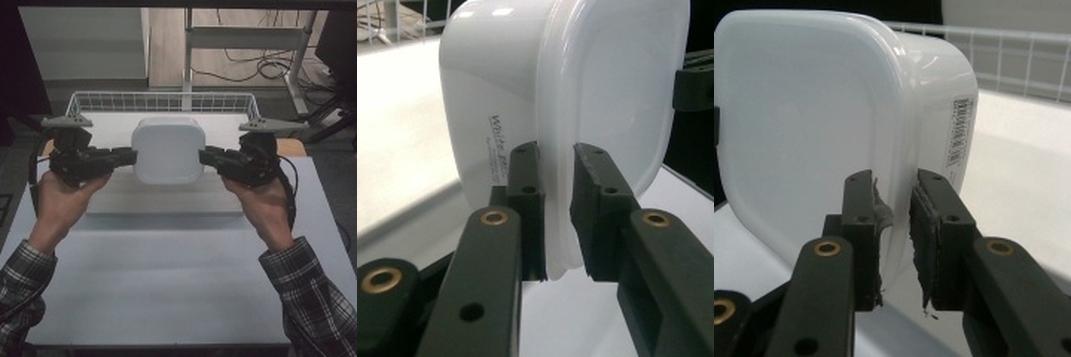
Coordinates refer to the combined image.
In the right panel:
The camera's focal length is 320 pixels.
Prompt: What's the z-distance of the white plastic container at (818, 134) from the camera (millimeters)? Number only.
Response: 140

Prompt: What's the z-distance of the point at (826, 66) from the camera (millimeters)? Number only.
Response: 119

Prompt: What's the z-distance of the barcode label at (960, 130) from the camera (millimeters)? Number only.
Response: 139

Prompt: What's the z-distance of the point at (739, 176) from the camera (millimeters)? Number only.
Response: 193

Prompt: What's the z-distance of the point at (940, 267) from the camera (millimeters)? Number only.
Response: 78

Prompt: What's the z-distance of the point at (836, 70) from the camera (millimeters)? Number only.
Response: 115

